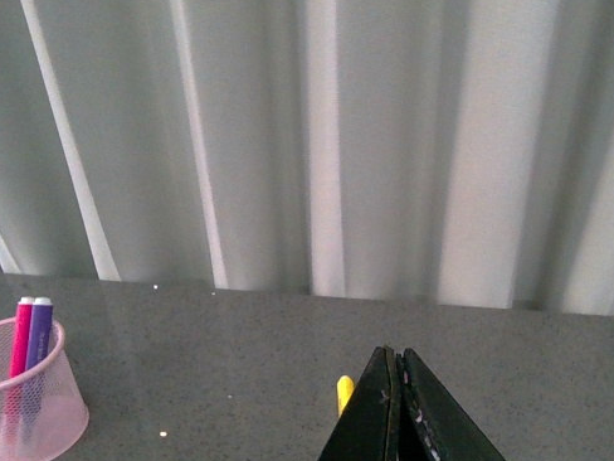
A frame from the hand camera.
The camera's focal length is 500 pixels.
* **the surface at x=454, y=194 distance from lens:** 567 mm
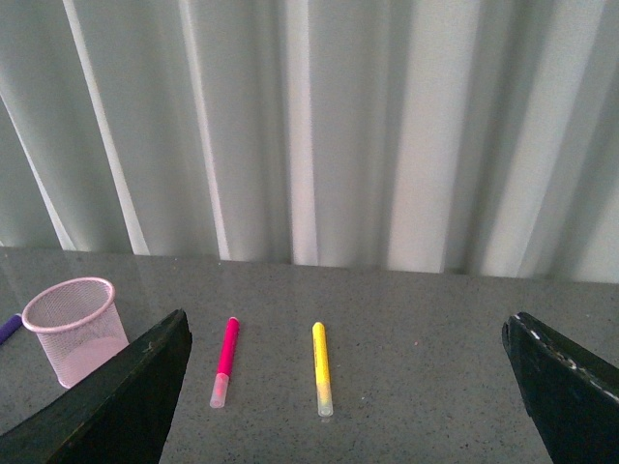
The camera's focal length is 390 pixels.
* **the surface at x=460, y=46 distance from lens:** 469 mm
